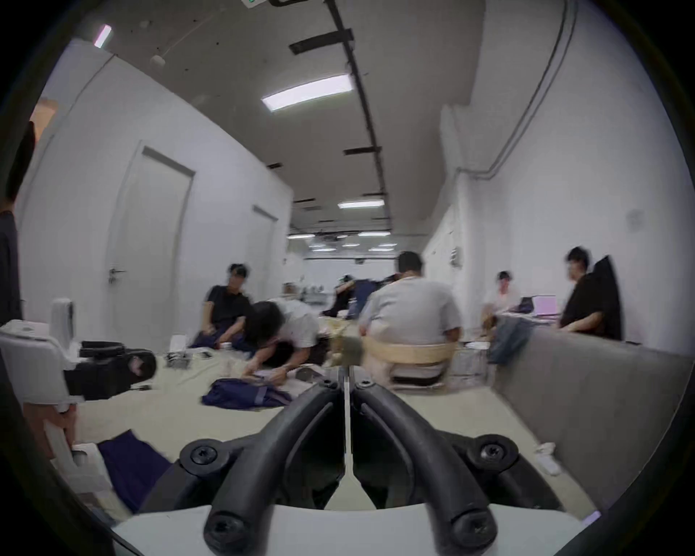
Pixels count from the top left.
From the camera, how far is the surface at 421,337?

982 mm

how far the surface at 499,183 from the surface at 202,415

4561 mm

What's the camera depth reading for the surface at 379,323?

1084 mm

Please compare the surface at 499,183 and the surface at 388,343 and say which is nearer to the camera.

the surface at 388,343

